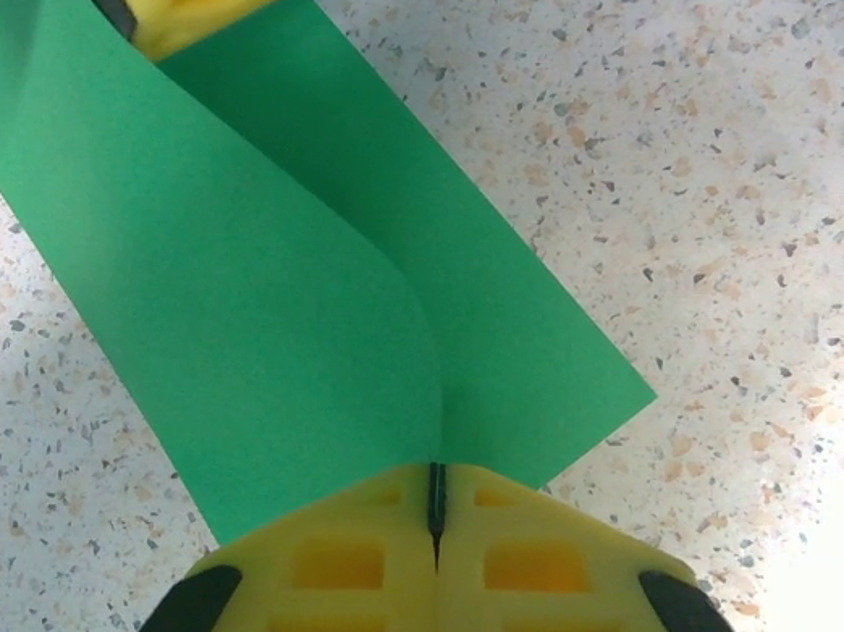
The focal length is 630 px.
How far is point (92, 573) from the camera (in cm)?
15.3
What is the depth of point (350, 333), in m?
0.134
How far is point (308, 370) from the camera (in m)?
0.136
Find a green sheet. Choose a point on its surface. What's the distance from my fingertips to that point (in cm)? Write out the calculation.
Where the fingertips would meet: pixel (438, 500), depth ≈ 9.3 cm
Green sheet: pixel (312, 306), depth ≈ 13.6 cm
Ahead = object depth - fingertip depth = 13.6 - 9.3 = 4.3 cm
Right of the fingertips ≈ -2.7 cm
Down from the fingertips ≈ -2.6 cm
Distance = sqrt(ahead^2 + right^2 + down^2) = sqrt(4.3^2 + (-2.7)^2 + (-2.6)^2) = 5.7 cm
